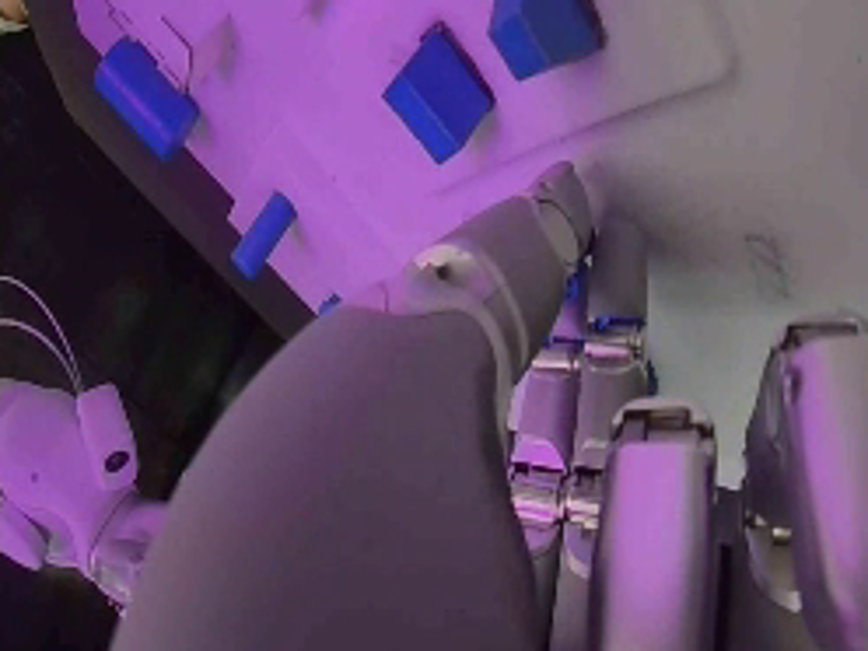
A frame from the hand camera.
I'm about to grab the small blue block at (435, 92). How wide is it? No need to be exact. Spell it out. two centimetres
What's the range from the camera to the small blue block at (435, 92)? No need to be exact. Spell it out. ten centimetres
